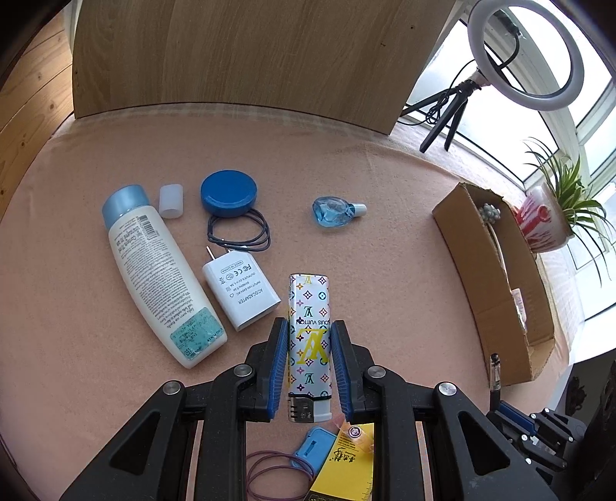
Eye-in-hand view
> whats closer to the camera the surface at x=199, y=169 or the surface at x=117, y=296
The surface at x=117, y=296.
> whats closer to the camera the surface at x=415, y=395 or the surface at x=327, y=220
The surface at x=415, y=395.
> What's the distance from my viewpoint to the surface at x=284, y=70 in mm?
243 millimetres.
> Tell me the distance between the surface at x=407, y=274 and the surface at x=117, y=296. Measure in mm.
255 millimetres.
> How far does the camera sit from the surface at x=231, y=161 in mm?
216 millimetres.
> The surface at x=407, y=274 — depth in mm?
222 millimetres.
